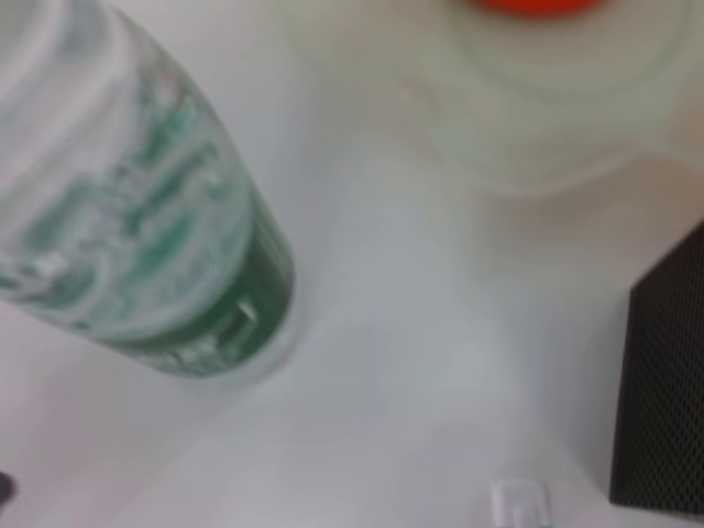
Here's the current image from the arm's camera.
**Which is closer to the camera if you compare pixel (536,43) and pixel (51,501)?**
pixel (51,501)

**Estimate how far from the lens pixel (209,309) is.**
0.156 m

**please estimate depth for pixel (227,25)**
0.272 m

**From the camera's point of view, which is nearer: pixel (641,468) or pixel (395,364)?**
pixel (641,468)

**Taking depth into account, what's the distance between pixel (209,309) and pixel (356,105)?**
0.129 m

**I'd like the distance from the camera to pixel (356,105).**
0.257 m

**Any idea how far pixel (51,501) is from pixel (641,468)?**
0.184 m

